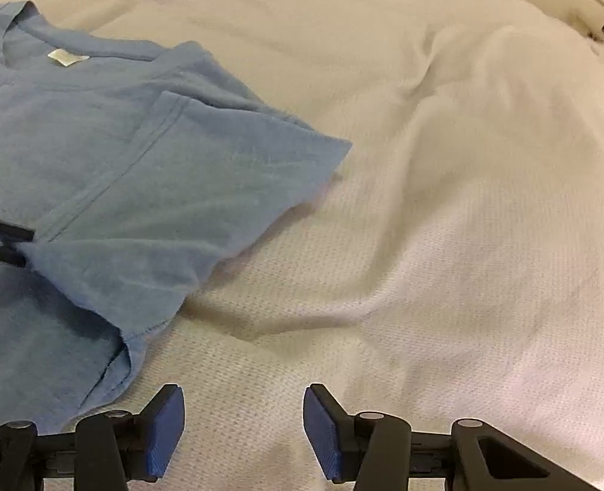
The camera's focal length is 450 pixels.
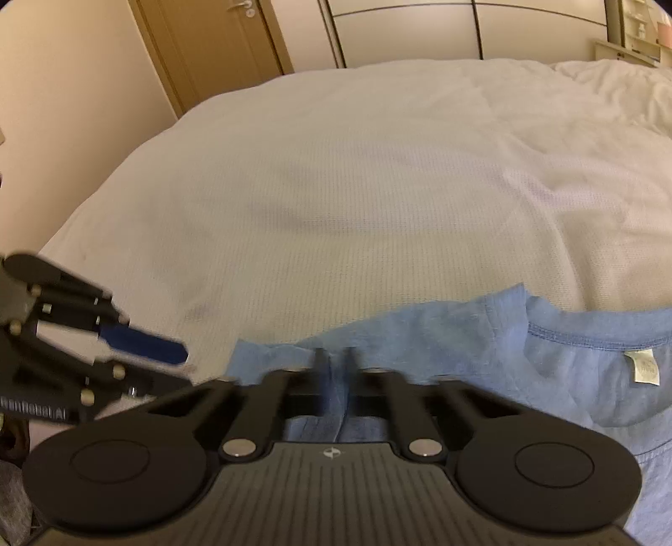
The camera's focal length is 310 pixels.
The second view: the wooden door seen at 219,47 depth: 139.1 centimetres.
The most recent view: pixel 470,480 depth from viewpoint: 4.8 centimetres.
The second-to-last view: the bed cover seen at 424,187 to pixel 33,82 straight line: 26.4 centimetres.
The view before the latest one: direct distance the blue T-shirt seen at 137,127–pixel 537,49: 42.6 centimetres.
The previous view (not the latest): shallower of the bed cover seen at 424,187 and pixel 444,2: The bed cover seen at 424,187.
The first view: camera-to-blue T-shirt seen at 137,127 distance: 23.3 centimetres.
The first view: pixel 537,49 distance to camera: 41.1 centimetres.
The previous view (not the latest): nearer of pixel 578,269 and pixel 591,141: Pixel 578,269.
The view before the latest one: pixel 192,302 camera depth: 18.1 centimetres.
